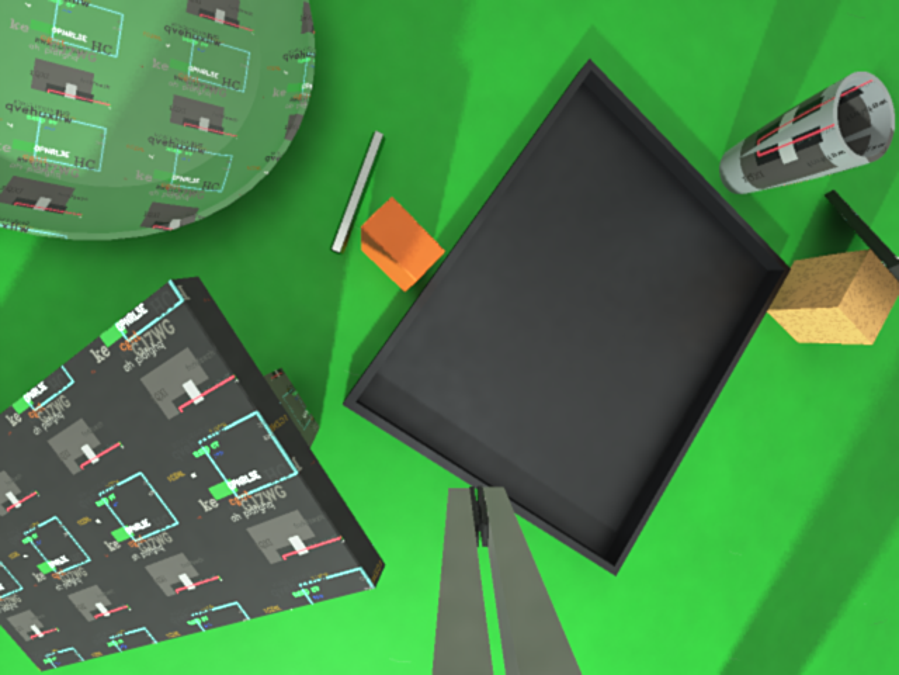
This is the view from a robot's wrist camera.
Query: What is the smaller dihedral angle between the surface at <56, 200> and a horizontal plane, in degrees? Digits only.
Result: 24
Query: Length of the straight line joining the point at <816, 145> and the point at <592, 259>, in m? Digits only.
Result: 0.155
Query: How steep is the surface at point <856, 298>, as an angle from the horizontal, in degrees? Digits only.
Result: 0
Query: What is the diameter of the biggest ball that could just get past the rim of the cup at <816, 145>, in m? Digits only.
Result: 0.051
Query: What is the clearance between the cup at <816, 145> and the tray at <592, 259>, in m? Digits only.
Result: 0.022
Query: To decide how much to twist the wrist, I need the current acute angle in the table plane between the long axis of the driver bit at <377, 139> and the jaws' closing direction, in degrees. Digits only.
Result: 70
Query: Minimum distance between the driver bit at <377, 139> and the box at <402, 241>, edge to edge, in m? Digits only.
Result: 0.009
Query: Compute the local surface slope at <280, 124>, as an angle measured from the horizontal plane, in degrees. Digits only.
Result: 29
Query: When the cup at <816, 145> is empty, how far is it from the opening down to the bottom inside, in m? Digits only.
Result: 0.079
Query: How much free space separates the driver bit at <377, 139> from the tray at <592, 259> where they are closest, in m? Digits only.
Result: 0.055
